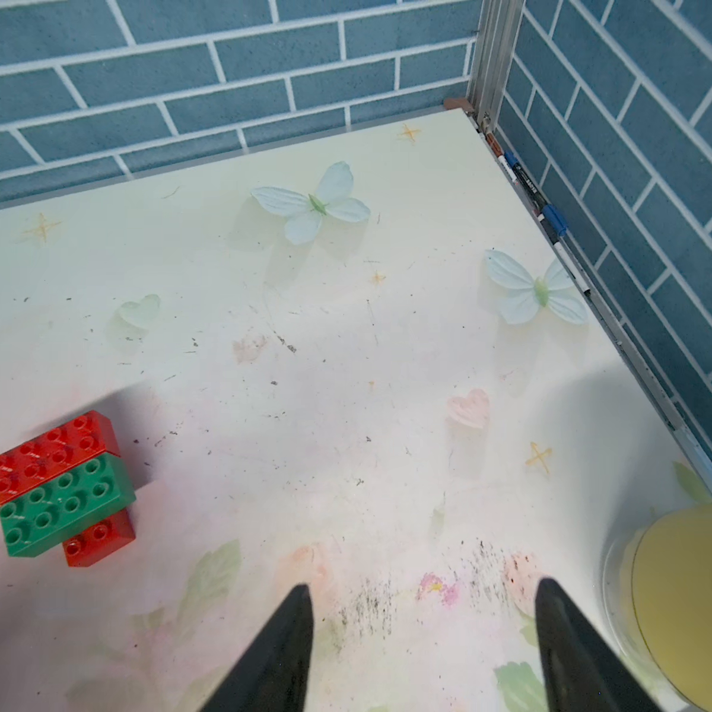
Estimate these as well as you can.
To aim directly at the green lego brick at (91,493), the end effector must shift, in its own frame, down.
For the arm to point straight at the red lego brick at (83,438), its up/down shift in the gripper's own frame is 7.7 centimeters down.
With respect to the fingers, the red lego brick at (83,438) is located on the left.
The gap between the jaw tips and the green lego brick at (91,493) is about 27.4 centimeters.
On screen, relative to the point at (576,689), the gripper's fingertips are higher.
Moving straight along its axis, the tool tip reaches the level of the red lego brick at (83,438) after 16.4 centimeters.
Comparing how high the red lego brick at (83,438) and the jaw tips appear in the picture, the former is higher.
